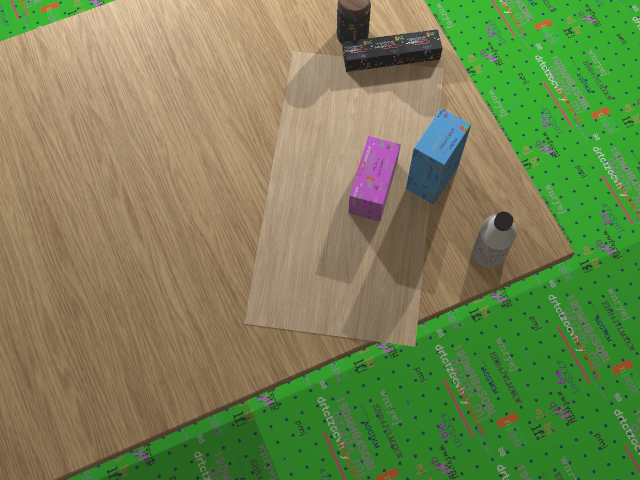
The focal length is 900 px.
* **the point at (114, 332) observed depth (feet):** 5.1
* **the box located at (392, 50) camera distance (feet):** 5.7
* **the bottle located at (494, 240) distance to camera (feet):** 4.9
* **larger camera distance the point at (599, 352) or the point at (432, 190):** point at (599, 352)
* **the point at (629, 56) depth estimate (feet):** 8.9
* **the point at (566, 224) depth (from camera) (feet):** 8.2
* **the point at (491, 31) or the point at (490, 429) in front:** point at (490, 429)
